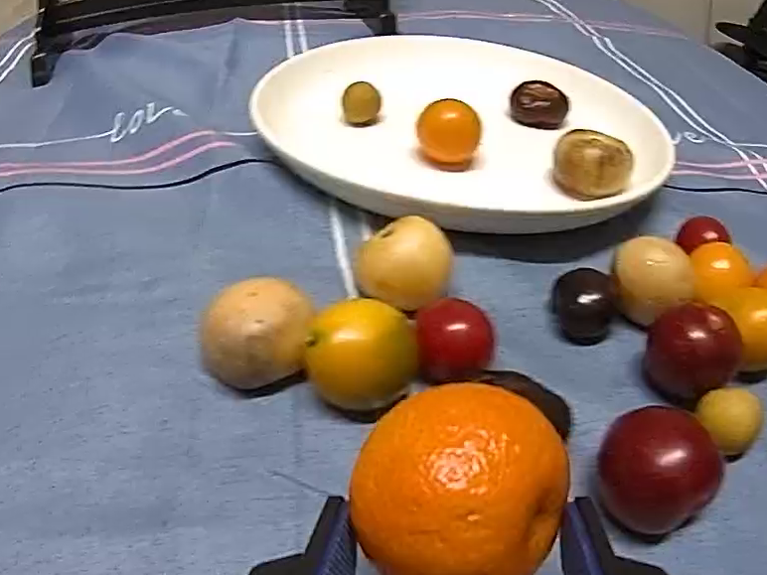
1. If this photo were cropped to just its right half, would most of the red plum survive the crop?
yes
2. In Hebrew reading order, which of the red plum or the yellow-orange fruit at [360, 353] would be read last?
the yellow-orange fruit
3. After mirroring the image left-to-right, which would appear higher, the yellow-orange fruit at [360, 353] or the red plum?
the yellow-orange fruit
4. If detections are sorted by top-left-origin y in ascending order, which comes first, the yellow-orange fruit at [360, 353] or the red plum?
the yellow-orange fruit
